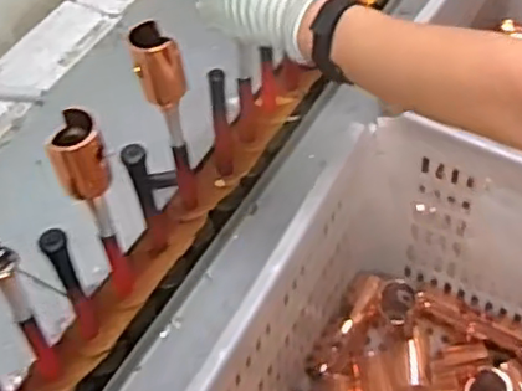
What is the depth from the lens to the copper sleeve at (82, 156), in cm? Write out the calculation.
Edge pixels: (63, 112), (97, 199)
Actual size across the line of sight ≈ 7.3 cm
Apparent size = √((97 - 63)² + (199 - 112)²) = 93 px
Focal length ≈ 780 px
Depth = focal length · actual size / apparent size = 780 · 7.3 / 93 = 61.2 cm
